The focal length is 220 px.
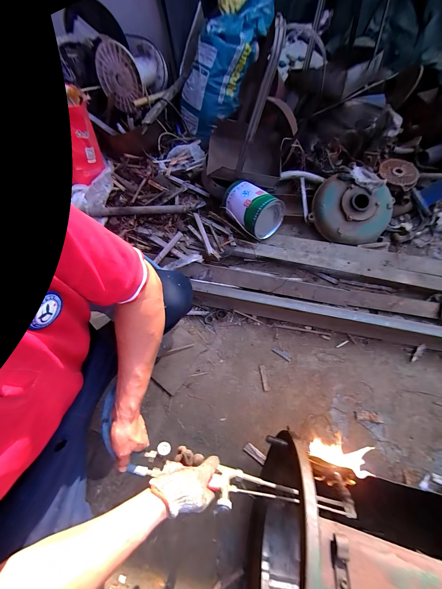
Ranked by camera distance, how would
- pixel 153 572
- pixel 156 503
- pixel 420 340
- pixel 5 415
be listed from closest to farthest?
pixel 5 415
pixel 156 503
pixel 153 572
pixel 420 340

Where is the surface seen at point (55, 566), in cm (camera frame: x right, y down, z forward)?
(-22.5, 36.9, 30.1)

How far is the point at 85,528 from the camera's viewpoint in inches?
13.57

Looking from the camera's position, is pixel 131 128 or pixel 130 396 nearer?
pixel 130 396

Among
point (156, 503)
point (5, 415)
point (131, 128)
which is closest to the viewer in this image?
point (5, 415)

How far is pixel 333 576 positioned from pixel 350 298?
0.76m

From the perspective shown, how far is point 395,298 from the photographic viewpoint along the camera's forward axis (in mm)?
846

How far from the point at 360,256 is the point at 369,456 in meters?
0.71

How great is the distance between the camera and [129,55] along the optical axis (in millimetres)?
923

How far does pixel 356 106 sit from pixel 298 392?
144.8cm

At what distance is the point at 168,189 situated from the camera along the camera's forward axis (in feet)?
3.44

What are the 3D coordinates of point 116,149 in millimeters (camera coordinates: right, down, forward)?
(-531, -742, 1129)

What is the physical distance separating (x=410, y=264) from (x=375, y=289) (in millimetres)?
178

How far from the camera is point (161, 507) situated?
379 millimetres

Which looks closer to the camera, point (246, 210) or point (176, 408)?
point (176, 408)

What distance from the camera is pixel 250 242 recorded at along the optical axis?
927 mm

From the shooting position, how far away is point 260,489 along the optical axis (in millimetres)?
472

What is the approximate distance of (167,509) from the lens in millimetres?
378

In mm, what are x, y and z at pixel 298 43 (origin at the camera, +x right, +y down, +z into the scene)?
(470, -1525, 1343)

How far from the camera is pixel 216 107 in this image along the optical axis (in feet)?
3.65

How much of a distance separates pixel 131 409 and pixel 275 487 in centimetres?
35.6

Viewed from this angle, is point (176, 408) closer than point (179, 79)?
Yes

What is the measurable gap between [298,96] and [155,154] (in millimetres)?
784
